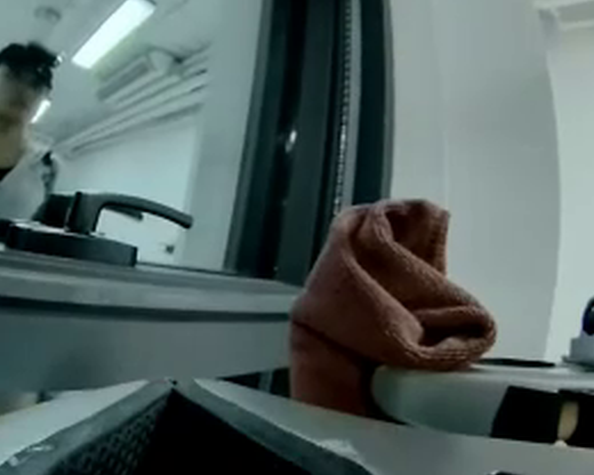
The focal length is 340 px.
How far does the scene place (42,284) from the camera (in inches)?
7.36

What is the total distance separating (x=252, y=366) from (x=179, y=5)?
8.377ft

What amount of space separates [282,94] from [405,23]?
0.801ft

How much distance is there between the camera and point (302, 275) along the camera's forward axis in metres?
0.501

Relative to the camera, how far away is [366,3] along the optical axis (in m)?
0.542

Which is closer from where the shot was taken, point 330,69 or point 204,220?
point 330,69

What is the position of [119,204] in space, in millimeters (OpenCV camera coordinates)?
(-153, -29, 275)

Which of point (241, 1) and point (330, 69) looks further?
point (241, 1)

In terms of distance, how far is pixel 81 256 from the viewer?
0.796ft

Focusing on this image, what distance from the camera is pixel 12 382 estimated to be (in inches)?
7.14

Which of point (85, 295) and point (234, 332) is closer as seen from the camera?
point (85, 295)

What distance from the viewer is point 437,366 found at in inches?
5.13

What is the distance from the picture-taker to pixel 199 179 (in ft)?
2.488

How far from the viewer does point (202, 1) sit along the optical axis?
80.52 inches

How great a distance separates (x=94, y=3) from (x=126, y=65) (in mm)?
972

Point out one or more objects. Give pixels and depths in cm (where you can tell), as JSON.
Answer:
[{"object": "cloth", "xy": [384, 304], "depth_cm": 13.5}, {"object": "dark window handle", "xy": [90, 222]}, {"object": "glass", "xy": [21, 90]}]

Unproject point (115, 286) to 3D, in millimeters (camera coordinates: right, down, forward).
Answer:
(-134, 40, 235)

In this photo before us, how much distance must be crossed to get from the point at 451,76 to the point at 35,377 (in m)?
0.622
